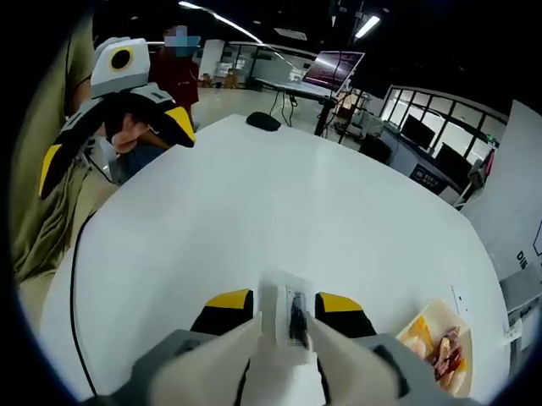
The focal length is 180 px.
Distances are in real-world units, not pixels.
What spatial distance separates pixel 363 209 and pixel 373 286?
14.3cm

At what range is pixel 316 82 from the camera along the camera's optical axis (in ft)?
2.08

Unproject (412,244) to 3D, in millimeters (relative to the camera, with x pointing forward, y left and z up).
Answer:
(248, -229, -56)

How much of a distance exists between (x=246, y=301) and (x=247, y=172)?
209 millimetres

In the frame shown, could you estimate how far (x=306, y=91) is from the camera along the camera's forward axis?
1.686ft

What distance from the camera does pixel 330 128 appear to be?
3827 millimetres

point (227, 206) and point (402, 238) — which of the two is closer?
point (227, 206)

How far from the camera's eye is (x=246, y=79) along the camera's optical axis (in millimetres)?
4747

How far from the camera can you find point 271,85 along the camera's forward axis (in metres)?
0.50

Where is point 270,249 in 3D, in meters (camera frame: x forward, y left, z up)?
(0.178, 0.010, -0.038)

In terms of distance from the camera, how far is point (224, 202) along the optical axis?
208 millimetres

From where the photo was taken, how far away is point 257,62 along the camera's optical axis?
171.19 inches

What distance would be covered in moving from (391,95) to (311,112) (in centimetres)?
324.7

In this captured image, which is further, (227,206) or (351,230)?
(351,230)

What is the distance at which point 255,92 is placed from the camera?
5223 mm

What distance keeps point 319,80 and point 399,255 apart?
2.482 feet

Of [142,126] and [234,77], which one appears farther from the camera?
[234,77]

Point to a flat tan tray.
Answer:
[464, 370]
